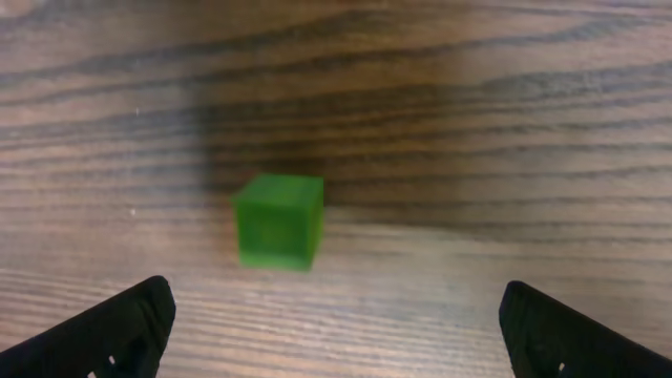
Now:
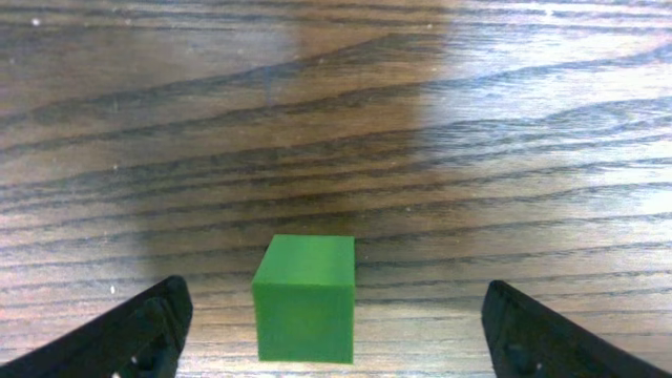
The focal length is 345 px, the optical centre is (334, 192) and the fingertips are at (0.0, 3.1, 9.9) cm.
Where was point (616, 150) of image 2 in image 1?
[542, 115]
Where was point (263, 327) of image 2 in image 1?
[242, 234]
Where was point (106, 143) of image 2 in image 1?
[130, 92]
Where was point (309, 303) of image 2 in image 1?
[277, 219]
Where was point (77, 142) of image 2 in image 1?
[109, 90]
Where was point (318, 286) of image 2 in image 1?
[283, 207]
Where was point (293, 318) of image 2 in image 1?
[265, 229]
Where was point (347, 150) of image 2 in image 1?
[318, 106]
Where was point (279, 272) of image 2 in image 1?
[257, 196]
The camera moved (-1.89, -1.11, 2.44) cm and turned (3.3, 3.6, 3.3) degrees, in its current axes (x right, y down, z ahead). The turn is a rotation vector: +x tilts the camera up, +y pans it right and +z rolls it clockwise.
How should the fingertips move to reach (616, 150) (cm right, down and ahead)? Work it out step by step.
In image 1: (542, 115)
Lens distortion: small
Corrected for the turn = (542, 115) rotated by (-3.3, -3.6, -3.3) degrees = (507, 127)
Shift in x = 507 - 616 = -109 px
Pixels from centre = 507 - 334 = 173 px
Depth = (focal length × move right - pixels from centre × move ahead) / shift = (345 × (-1.89) - 173 × 2.44) / (-109) = (-652.05 - 422.12) / (-109) = -1074.17 / (-109) = 9.9 cm
Right of the camera = (x - centre x) × depth / focal length = (616 - 334) × 9.9 / 345 = 8.1 cm
Down from the camera = (y - centre y) × depth / focal length = (150 - 192) × 9.9 / 345 = -1.2 cm
Offset = (right, down, depth) - fingertips = (8.1, -1.2, 9.9) - (0.0, 3.1, 9.9) = (8.1, -4.3, 0.0) cm
Between the fingers? no
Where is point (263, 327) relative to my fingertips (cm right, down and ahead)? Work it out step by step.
In image 1: (242, 234)
Lens distortion: small
Corrected for the turn = (242, 234) rotated by (-3.3, -3.6, -3.3) degrees = (221, 261)
Shift in y = 261 - 327 = -66 px
Pixels from centre = 261 - 192 = 69 px
Depth = (focal length × move down - pixels from centre × move ahead) / shift = (345 × (-1.11) - 69 × 2.44) / (-66) = (-382.95 - 168.36) / (-66) = -551.31 / (-66) = 8.4 cm
Right of the camera = (x - centre x) × depth / focal length = (263 - 334) × 8.4 / 345 = -1.7 cm
Down from the camera = (y - centre y) × depth / focal length = (327 - 192) × 8.4 / 345 = 3.3 cm
Offset = (right, down, depth) - fingertips = (-1.7, 3.3, 8.4) - (0.0, 3.1, 9.9) = (-1.7, 0.2, -1.5) cm
Between the fingers? yes
